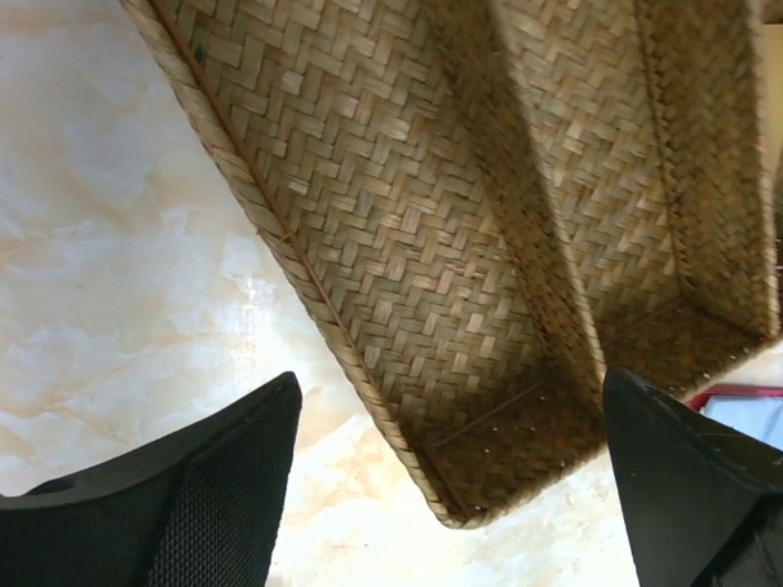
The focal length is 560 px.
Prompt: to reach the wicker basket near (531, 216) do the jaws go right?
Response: yes

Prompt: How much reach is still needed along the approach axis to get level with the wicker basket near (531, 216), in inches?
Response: 2.9 in

